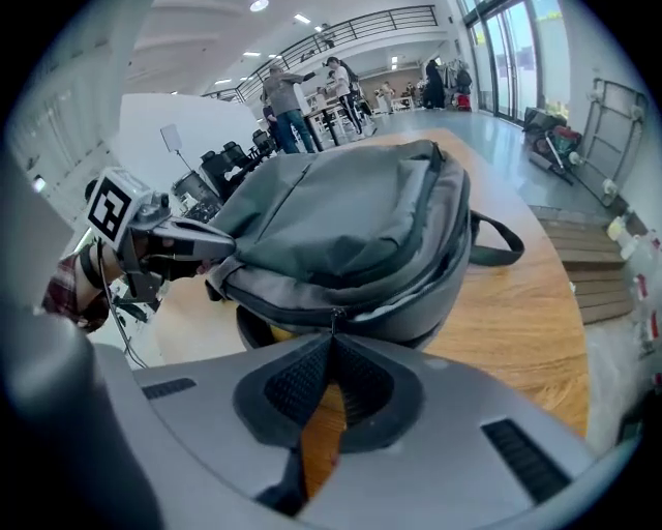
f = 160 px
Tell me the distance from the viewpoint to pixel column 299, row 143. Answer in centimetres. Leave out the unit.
237.6

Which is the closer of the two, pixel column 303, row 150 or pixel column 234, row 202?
pixel column 234, row 202

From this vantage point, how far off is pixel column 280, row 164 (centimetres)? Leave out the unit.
28.2

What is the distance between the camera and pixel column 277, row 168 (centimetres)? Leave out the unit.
28.1

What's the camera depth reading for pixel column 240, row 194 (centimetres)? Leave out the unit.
26.9

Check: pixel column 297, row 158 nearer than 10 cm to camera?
No

